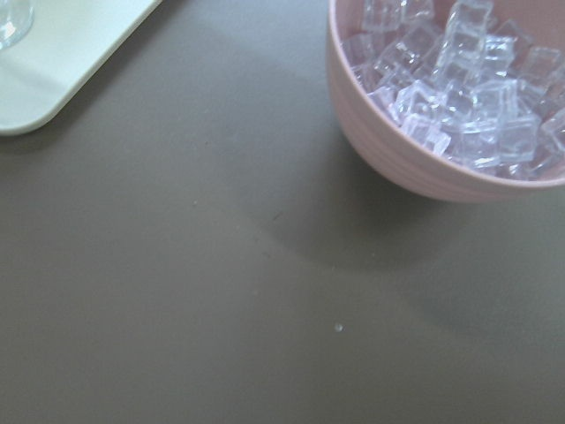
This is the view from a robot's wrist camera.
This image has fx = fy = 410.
In this picture, how far from the camera is point [124, 170], in mm? Answer in JSON.
Answer: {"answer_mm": 271}
Range to point [169, 267], in mm? Answer in JSON.
Answer: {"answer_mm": 257}
Out of point [299, 70] and point [205, 270], which is closer in? Answer in JSON.
Answer: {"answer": "point [205, 270]"}
Tell me how far into the scene point [177, 392] sits, measured from the camera. I need it in mm. Answer in JSON.
Answer: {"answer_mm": 236}
For this image, determine the depth of point [167, 13]. I need it in mm. Answer in JSON.
Answer: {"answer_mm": 314}
Range to point [289, 233], in mm? Answer in JSON.
Answer: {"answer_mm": 276}
distance from point [299, 70] to point [205, 270], in mm? Answer in JSON.
Answer: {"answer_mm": 170}
